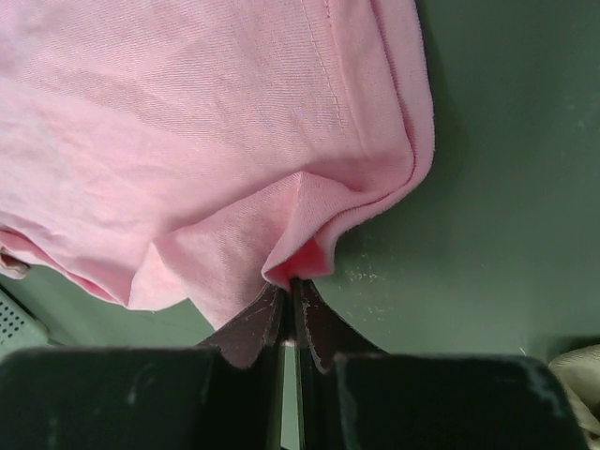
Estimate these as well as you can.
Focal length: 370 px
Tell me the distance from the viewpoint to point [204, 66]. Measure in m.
0.121 meters

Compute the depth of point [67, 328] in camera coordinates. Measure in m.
0.537 meters

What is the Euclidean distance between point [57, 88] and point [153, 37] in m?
0.072 meters

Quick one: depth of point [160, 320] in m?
0.309 meters

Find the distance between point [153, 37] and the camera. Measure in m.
0.123 meters

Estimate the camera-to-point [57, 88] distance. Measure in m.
0.164 meters

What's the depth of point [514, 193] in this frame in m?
0.102 meters

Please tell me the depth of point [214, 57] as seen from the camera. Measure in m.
0.117 meters

